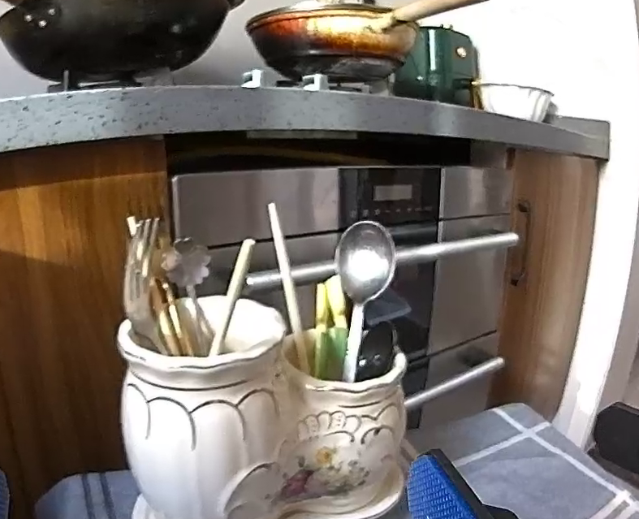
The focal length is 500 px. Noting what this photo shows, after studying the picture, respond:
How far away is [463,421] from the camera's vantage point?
17.35 inches

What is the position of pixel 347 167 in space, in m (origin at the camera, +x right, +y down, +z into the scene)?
(0.036, -0.109, 0.589)

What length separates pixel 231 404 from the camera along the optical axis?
223 mm

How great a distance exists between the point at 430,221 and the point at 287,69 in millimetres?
395

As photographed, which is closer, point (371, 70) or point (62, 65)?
point (62, 65)

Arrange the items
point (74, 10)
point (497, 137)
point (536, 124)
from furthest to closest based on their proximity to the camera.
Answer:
point (536, 124) > point (497, 137) > point (74, 10)

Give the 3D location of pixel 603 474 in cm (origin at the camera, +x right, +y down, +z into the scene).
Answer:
(25.8, 17.0, 35.6)

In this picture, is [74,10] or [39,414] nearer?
[39,414]

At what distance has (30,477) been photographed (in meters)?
0.416

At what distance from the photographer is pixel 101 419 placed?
0.457 m

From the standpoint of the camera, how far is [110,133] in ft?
1.267

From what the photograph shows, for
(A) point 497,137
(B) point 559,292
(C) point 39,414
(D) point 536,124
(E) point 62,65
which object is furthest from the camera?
(B) point 559,292

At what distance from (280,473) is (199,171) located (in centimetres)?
32.2

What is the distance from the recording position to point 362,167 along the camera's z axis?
604mm

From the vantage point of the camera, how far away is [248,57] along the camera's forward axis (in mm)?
1104

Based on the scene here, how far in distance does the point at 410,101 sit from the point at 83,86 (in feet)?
1.479

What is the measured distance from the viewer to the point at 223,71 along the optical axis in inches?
42.27

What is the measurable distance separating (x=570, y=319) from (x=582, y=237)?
0.654ft

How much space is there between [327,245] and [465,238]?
279 mm

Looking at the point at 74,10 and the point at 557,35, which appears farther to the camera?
the point at 557,35

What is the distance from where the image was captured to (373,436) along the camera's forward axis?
0.895 feet

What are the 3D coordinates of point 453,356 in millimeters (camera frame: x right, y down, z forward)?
(229, 154, 811)
